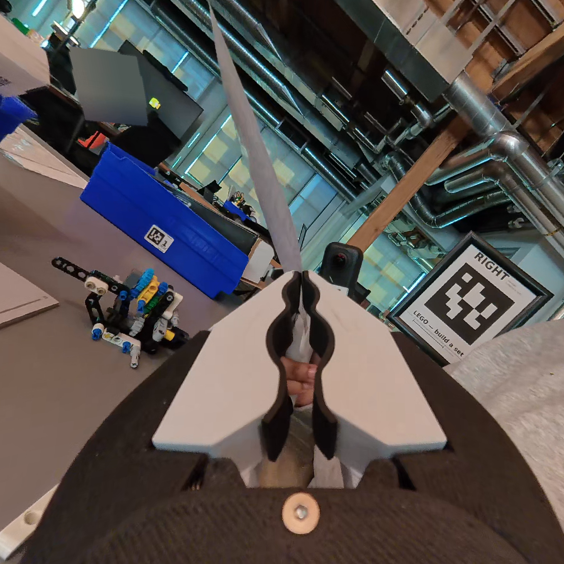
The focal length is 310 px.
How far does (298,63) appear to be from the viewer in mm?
4579

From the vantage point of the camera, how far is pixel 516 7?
2438 mm

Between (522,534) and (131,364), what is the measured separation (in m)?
0.262

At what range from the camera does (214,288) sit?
567 mm

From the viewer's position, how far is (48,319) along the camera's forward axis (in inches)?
9.40

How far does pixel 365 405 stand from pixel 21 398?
19.1 cm

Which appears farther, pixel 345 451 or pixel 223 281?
pixel 223 281

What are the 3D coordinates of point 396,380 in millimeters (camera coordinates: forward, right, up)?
(75, 29, -26)

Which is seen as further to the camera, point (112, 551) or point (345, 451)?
point (345, 451)

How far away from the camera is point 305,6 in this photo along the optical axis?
12.669 feet

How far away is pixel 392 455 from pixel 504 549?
0.071ft

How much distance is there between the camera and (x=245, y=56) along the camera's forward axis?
5.162 metres

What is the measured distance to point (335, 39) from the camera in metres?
3.924

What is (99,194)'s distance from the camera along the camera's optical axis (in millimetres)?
537

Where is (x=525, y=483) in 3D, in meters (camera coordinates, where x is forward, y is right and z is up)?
(0.052, 0.046, -0.038)

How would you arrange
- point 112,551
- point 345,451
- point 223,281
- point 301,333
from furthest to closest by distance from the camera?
point 223,281 > point 301,333 > point 345,451 > point 112,551

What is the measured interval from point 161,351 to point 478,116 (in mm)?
3041
